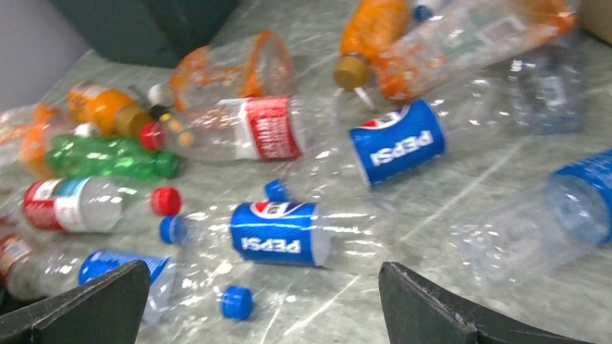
Q1. In a horizontally flipped copy of this photo, which side of the blue cap seen at 238,296 would the green bottle seen at 82,156 be on: left or right?
A1. right

Q2. Packing a shelf left to right in the order shown in the photo, does the green bottle seen at 82,156 go in after or before the blue-labelled bottle seen at 596,202?
A2. before

Q3. Turned a quarter turn clockwise, would the blue-labelled bottle seen at 596,202 sit above the blue cap seen at 238,296 in the picture?
A3. no

